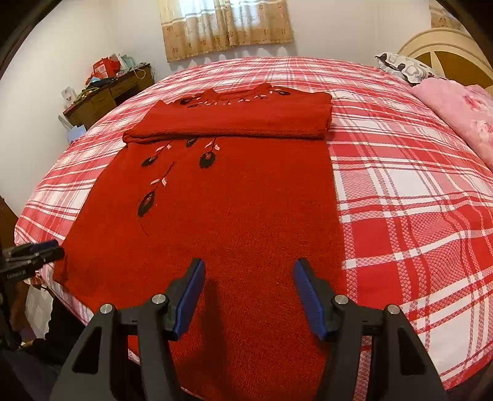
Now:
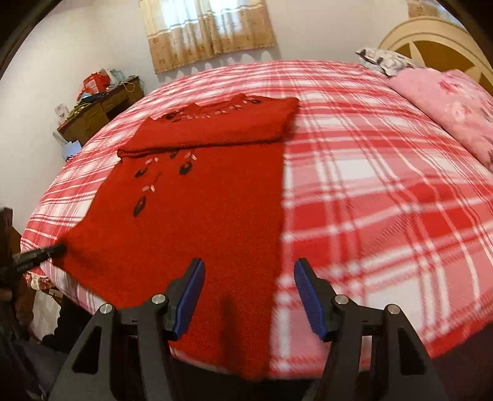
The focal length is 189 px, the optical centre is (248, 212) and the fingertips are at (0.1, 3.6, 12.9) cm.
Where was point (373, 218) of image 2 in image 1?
[433, 242]
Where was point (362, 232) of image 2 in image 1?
[426, 258]
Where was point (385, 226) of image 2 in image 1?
[444, 254]
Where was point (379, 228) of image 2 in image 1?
[440, 255]
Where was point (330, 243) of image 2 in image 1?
[397, 271]
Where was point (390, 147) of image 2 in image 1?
[432, 160]
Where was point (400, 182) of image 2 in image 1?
[450, 202]
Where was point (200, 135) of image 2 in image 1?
[221, 123]
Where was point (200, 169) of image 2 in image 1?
[222, 161]
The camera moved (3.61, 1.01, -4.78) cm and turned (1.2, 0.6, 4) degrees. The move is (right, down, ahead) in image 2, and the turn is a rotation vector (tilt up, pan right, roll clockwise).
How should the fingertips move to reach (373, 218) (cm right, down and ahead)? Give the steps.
In image 1: (433, 242)
Lens distortion: too large to triangulate
Depth ~ 14.5 cm
Right of the camera ~ 11.4 cm
Down from the camera ~ 0.6 cm
From the fingertips = (right, down, depth) - fingertips = (11.4, 0.6, 14.5) - (0.1, 3.6, 12.9) = (11.3, -3.0, 1.6) cm
Would closing now pinch that exact spot? no
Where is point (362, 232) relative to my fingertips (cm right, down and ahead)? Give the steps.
In image 1: (426, 258)
Lens distortion: too large to triangulate
Depth ~ 14.1 cm
Right of the camera ~ 9.8 cm
Down from the camera ~ 1.8 cm
From the fingertips = (right, down, depth) - fingertips = (9.8, 1.8, 14.1) - (0.1, 3.6, 12.9) = (9.7, -1.8, 1.2) cm
Would closing now pinch that exact spot? no
